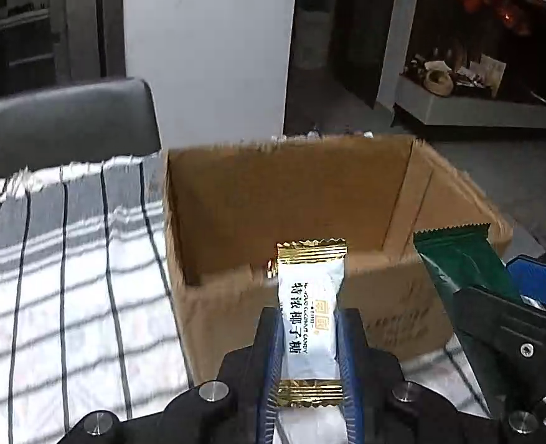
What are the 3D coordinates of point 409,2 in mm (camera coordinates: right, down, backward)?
(869, -1459, -2118)

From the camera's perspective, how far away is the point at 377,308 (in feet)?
0.77

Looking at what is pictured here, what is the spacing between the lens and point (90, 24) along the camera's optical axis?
1126 millimetres

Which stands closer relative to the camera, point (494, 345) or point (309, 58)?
point (494, 345)

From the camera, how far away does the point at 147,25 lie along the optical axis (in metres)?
1.11

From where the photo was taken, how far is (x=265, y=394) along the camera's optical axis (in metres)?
0.08

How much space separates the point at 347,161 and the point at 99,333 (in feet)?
0.93

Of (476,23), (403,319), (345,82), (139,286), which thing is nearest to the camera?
(403,319)

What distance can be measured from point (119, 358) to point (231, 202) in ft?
0.57

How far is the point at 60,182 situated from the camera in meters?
0.53

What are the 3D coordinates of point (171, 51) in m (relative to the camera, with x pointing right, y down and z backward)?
(-0.359, -0.581, -1.197)

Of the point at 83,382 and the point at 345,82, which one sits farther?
the point at 345,82

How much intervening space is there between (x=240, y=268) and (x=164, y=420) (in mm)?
314

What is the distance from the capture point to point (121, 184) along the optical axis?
20.61 inches

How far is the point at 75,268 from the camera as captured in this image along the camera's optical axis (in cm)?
39.3

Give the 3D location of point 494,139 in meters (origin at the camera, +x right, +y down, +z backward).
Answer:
(1.711, -0.649, -2.573)

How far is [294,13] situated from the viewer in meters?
1.23

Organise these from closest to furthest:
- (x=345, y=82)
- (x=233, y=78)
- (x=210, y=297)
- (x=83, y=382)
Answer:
(x=210, y=297)
(x=83, y=382)
(x=233, y=78)
(x=345, y=82)

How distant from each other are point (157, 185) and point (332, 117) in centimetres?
223.6

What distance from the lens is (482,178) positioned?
6.798 ft

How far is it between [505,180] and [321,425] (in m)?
2.35

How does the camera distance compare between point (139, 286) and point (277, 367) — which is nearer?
point (277, 367)

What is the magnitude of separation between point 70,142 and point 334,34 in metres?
3.18
